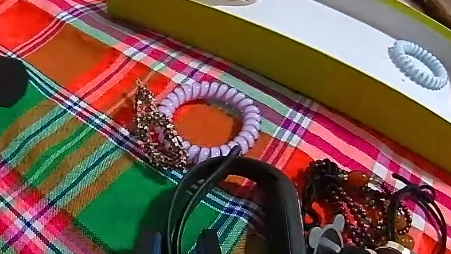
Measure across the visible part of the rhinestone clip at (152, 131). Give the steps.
Physical size ≈ 1.9 cm
Edge pixels: (138, 141), (171, 119)
Apparent size = √((171 − 138)² + (141 − 119)²) = 40 px
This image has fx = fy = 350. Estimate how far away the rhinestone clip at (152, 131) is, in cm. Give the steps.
Depth = focal length × physical size ÷ apparent size = 350 × 1.9 ÷ 40 = 16.6 cm
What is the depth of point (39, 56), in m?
0.205
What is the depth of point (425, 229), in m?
0.146
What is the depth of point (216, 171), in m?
0.139
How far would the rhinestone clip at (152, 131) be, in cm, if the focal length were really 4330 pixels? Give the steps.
Depth = focal length × physical size ÷ apparent size = 4330 × 1.9 ÷ 40 = 205.7 cm
